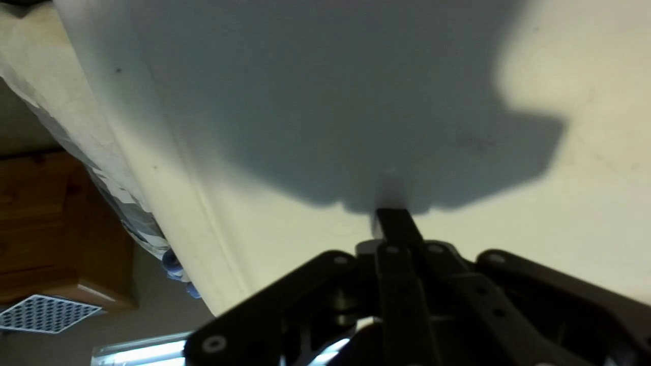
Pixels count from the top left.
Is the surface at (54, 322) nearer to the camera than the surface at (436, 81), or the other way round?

The surface at (436, 81)

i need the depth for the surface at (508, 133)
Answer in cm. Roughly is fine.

15 cm

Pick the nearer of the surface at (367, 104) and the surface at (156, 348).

The surface at (367, 104)

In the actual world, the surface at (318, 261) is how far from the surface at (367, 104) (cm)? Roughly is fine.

6 cm

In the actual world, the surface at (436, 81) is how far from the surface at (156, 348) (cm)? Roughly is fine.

165 cm

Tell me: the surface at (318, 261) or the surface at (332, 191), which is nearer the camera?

The surface at (318, 261)

